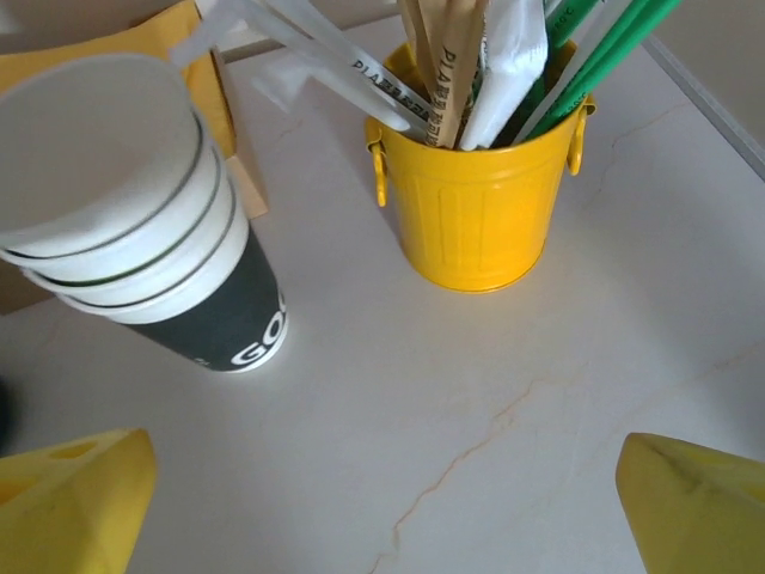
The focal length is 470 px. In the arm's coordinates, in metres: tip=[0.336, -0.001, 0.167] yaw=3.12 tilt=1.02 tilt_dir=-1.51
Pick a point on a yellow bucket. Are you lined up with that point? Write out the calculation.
Yellow bucket: pixel (478, 203)
Spot straight below the gripper: (431, 521)
Gap right in the picture: about 0.032 m
Gap up in the picture: about 0.124 m
Picture right, in the arm's axes = (cos(yaw), sin(yaw)) = (cos(3.12), sin(3.12)) = (-1.000, 0.022)
Picture up, in the arm's axes = (-sin(yaw), cos(yaw)) = (-0.022, -1.000)
Move = gap right * picture right + gap up * picture up = 0.032 * (-1.000, 0.022) + 0.124 * (-0.022, -1.000) = (-0.035, -0.123) m
Target = tip + move = (0.336, -0.001) + (-0.035, -0.123) = (0.301, -0.124) m
Distance to move = sqrt((-0.035)^2 + (-0.123)^2) = 0.128 m
Lined up (within 0.02 m)? 0.128 >= 0.02, so no
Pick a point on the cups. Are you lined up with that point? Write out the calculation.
Cups: pixel (144, 227)
Spot straight below the gripper: (431, 521)
Gap right in the picture: about -0.084 m
Gap up in the picture: about 0.077 m
Picture right, in the arm's axes = (cos(yaw), sin(yaw)) = (cos(3.12), sin(3.12)) = (-1.000, 0.022)
Picture up, in the arm's axes = (-sin(yaw), cos(yaw)) = (-0.022, -1.000)
Move = gap right * picture right + gap up * picture up = -0.084 * (-1.000, 0.022) + 0.077 * (-0.022, -1.000) = (0.082, -0.079) m
Target = tip + move = (0.336, -0.001) + (0.082, -0.079) = (0.418, -0.080) m
Distance to move = sqrt(0.082^2 + (-0.079)^2) = 0.114 m
Lined up (within 0.02 m)? 0.114 >= 0.02, so no
